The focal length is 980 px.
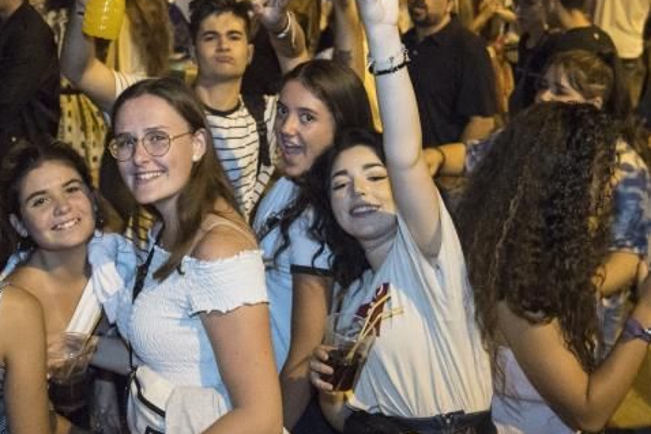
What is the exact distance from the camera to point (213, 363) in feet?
7.31

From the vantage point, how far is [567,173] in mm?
2393

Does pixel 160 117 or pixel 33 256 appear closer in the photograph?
pixel 160 117

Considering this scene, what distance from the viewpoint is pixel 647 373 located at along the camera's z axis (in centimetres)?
497

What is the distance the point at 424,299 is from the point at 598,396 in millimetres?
479

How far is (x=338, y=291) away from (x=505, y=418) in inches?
20.4

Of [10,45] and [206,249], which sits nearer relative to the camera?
[206,249]

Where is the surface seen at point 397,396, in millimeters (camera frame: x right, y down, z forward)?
(163, 412, 2320)

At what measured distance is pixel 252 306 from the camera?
2125mm

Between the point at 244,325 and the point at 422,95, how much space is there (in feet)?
9.06

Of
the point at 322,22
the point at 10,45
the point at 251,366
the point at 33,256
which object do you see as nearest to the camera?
the point at 251,366

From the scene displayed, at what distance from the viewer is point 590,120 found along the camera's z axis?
2444 mm

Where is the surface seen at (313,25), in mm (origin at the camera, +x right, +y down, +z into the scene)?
(-69, -1160, 5834)

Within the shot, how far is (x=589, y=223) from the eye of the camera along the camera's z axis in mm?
2415

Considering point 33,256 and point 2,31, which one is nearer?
point 33,256

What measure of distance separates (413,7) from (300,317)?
7.97 feet

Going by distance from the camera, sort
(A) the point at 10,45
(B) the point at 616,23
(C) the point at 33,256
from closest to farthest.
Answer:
1. (C) the point at 33,256
2. (A) the point at 10,45
3. (B) the point at 616,23

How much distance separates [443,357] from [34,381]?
3.03 feet

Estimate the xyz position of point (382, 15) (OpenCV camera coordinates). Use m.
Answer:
(0.13, -0.46, 2.23)

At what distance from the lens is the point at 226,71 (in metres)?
3.82

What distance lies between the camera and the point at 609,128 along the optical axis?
246cm

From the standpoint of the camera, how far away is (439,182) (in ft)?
14.8

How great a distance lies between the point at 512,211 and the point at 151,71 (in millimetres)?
2370
